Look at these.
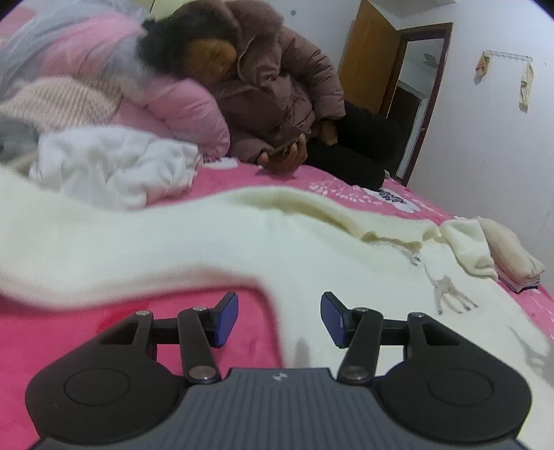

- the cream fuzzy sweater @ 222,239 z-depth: 27 cm
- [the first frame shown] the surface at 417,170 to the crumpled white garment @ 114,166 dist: 219 cm
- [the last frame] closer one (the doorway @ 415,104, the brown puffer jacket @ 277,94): the brown puffer jacket
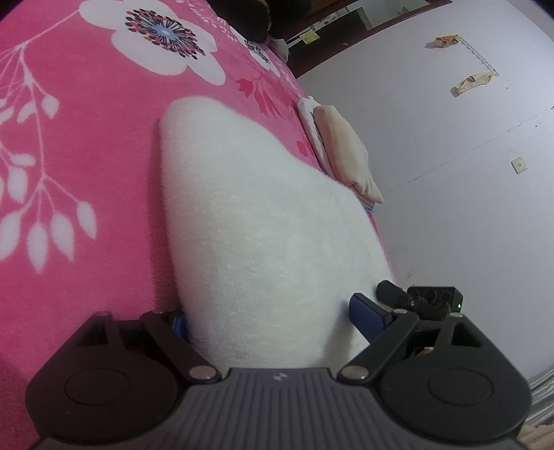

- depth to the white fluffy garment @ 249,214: 13 cm
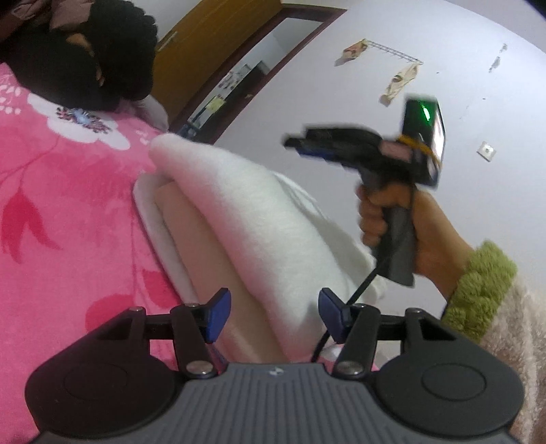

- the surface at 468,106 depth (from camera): 92 cm
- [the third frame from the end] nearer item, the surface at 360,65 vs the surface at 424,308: the surface at 424,308
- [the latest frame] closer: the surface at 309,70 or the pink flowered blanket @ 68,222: the pink flowered blanket @ 68,222
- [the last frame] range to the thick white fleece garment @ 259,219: 18 cm
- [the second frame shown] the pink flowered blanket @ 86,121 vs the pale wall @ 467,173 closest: the pink flowered blanket
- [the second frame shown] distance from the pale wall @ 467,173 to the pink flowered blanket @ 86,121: 158 cm
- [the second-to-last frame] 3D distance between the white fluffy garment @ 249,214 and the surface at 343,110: 175 cm
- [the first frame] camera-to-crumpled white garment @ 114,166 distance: 28 cm
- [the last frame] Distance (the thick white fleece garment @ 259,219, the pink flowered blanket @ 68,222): 17 cm
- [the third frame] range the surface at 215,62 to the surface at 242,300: 238 cm
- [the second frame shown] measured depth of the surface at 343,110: 159 cm
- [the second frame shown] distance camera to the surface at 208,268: 11 cm
